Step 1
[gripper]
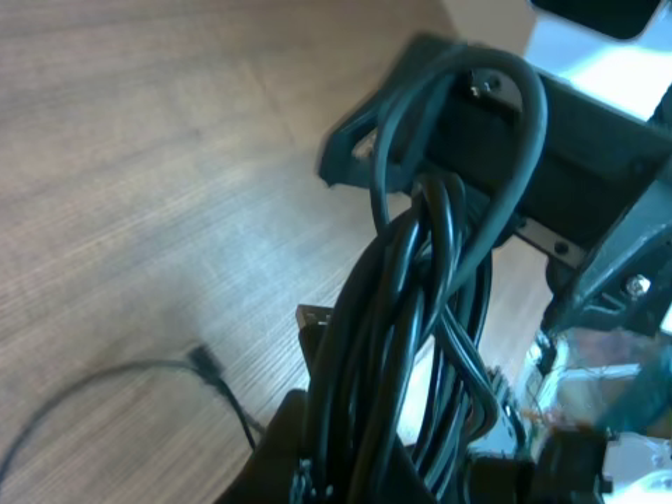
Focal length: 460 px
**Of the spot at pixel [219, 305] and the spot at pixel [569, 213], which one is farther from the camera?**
the spot at pixel [219, 305]

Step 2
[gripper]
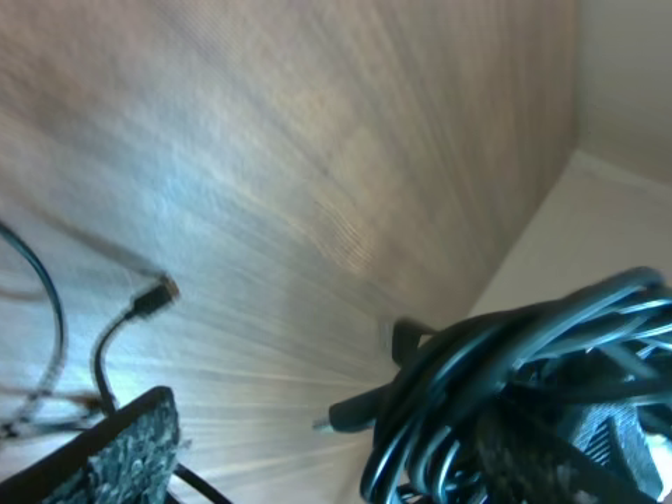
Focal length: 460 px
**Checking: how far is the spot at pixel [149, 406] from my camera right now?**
approximately 8.1 centimeters

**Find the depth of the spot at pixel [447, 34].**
approximately 35.7 centimeters

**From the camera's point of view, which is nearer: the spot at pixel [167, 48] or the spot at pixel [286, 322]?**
the spot at pixel [167, 48]

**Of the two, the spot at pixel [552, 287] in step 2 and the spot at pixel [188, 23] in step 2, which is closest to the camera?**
the spot at pixel [188, 23] in step 2

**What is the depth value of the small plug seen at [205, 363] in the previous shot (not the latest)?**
approximately 33.1 centimeters

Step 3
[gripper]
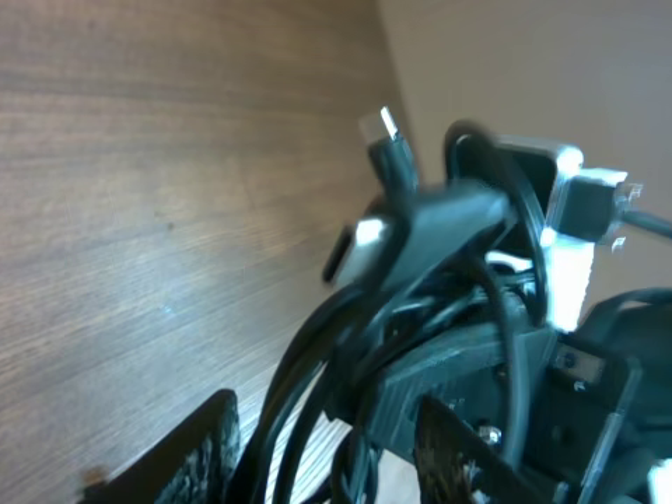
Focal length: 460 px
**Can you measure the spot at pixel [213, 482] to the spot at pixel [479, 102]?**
approximately 76.9 centimeters

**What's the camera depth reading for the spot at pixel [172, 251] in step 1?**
approximately 33.6 centimeters

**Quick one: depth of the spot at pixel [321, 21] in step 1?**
approximately 52.4 centimeters

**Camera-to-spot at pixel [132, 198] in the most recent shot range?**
approximately 31.9 centimeters

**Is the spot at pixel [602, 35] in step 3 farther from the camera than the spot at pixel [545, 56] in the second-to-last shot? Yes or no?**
yes

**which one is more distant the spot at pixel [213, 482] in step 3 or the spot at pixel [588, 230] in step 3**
the spot at pixel [588, 230] in step 3

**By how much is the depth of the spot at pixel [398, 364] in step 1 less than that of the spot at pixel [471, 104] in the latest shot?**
66.8 centimeters

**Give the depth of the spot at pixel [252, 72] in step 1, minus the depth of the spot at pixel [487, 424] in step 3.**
28.1 centimeters

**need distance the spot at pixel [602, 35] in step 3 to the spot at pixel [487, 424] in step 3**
approximately 69.7 centimeters

